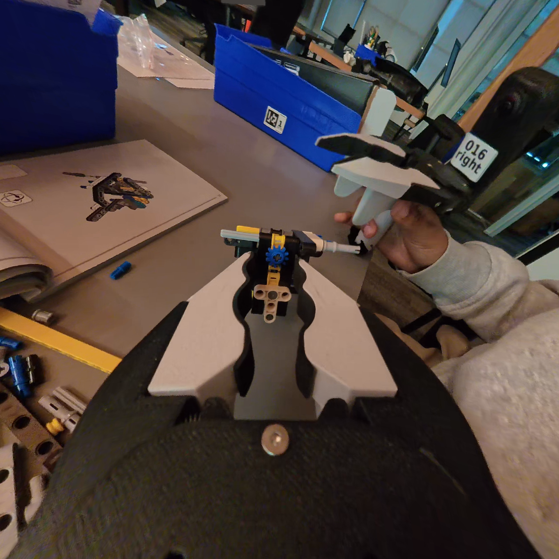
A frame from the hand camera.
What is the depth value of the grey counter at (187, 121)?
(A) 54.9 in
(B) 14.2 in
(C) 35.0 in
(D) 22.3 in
B
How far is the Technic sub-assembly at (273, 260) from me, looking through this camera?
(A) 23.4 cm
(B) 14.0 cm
B
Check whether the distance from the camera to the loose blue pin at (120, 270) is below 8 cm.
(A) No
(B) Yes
A
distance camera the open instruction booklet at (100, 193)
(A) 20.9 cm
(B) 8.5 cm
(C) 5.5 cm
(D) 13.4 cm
A
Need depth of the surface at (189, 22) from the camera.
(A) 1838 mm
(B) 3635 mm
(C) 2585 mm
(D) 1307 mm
B
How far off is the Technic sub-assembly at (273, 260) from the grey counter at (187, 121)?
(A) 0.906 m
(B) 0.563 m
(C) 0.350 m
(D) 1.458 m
C
